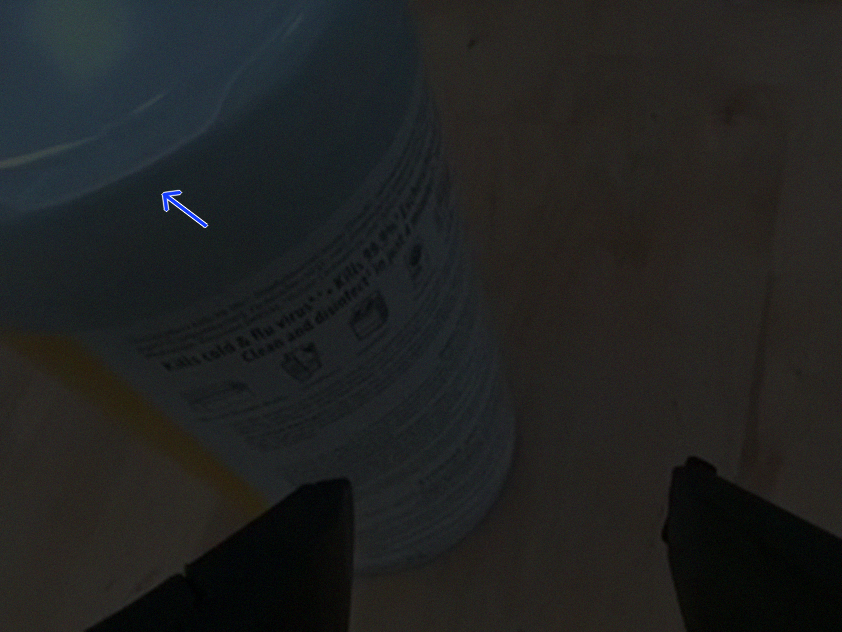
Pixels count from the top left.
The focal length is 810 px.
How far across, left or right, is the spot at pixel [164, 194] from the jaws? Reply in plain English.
Close to 1.9 inches left.
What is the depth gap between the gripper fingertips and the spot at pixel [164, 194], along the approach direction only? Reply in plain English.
0.8 inches from the fingertips.
